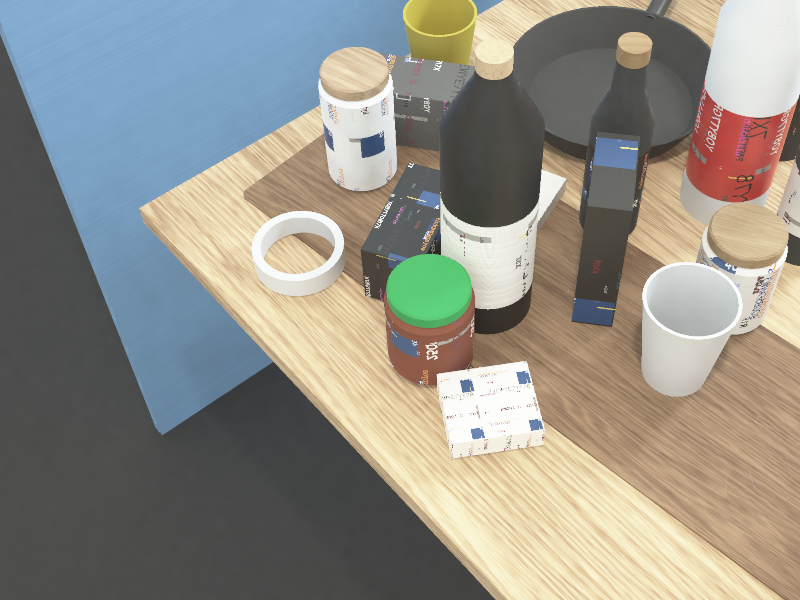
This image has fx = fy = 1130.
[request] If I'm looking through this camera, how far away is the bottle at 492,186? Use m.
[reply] 0.937
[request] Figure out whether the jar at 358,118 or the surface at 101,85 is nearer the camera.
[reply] jar at 358,118
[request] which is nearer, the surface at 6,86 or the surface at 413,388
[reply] surface at 413,388
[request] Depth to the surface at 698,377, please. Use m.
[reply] 1.019
